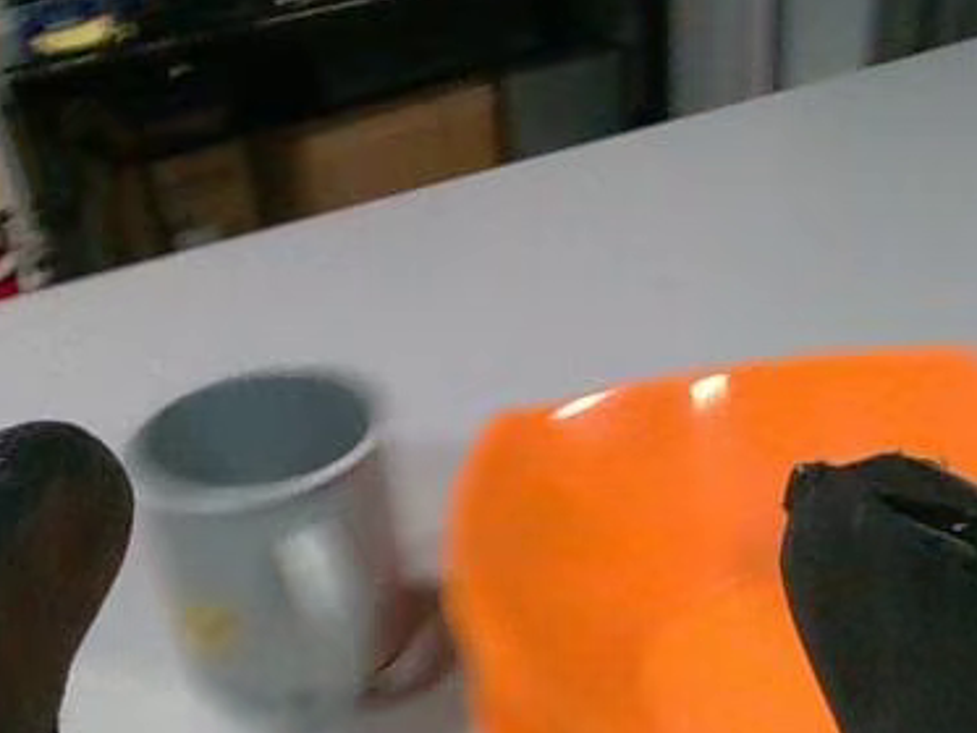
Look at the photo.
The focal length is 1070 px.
The longest measurement of the grey mug is around 10.9 centimetres.
To grasp the grey mug, the gripper must open about 7.0 centimetres.
Relative to the camera, the grey mug sits at a depth of 28.2 centimetres.
